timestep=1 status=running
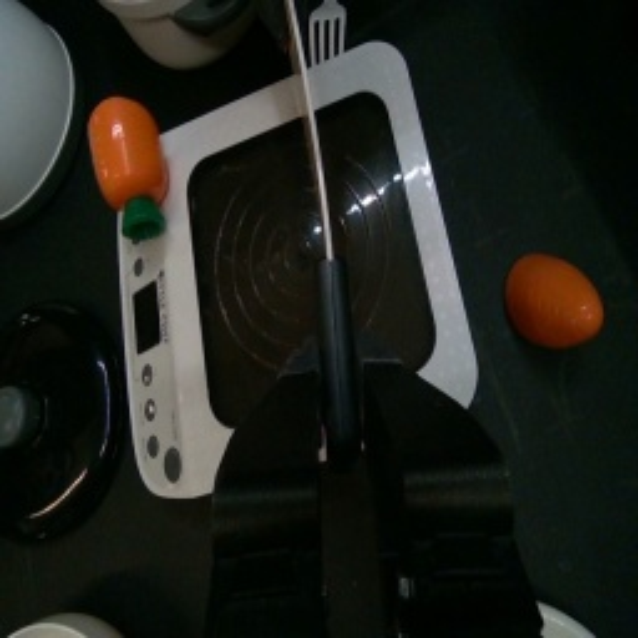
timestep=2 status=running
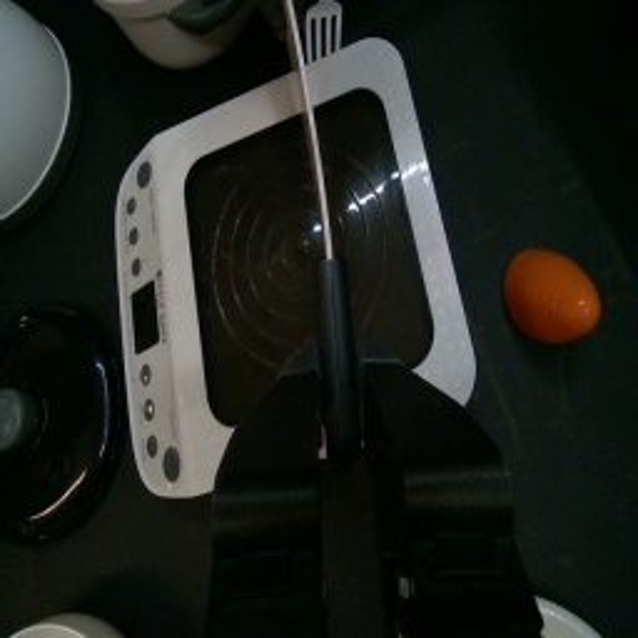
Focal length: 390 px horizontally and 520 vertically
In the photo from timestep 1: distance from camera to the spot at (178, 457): 0.185 m
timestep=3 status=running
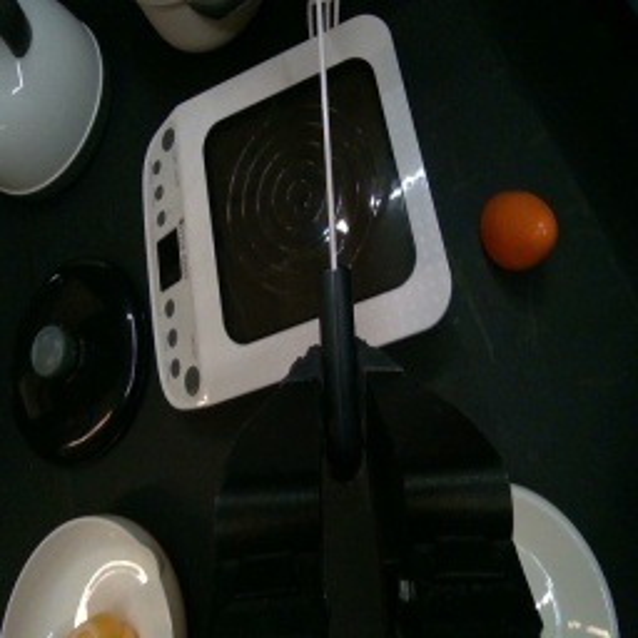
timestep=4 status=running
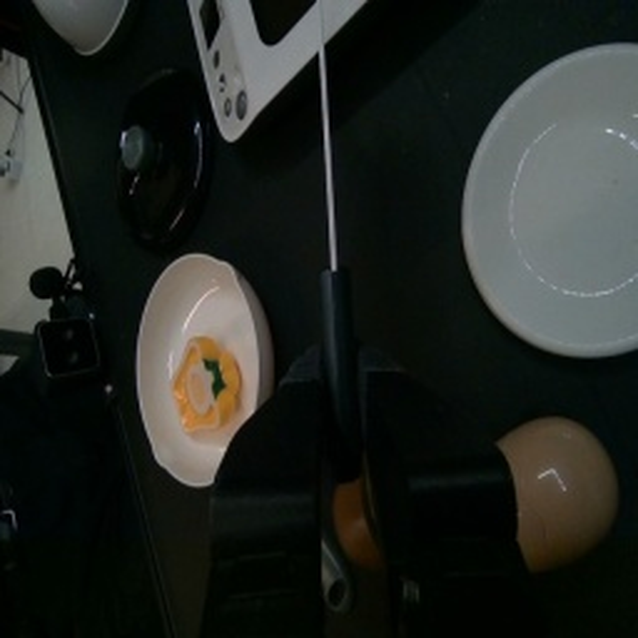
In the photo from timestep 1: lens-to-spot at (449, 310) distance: 0.171 m
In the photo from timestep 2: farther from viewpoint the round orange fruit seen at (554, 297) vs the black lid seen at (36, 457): the black lid
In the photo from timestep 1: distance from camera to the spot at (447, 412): 0.088 m
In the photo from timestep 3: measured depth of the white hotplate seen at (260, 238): 0.225 m
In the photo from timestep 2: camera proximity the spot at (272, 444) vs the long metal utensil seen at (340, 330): the spot at (272, 444)
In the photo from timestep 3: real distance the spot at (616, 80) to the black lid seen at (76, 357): 0.343 m
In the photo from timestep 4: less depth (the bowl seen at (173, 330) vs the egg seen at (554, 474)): the egg
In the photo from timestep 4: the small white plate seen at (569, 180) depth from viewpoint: 0.165 m
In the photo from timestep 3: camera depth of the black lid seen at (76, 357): 0.247 m
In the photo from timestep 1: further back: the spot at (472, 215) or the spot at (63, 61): the spot at (63, 61)
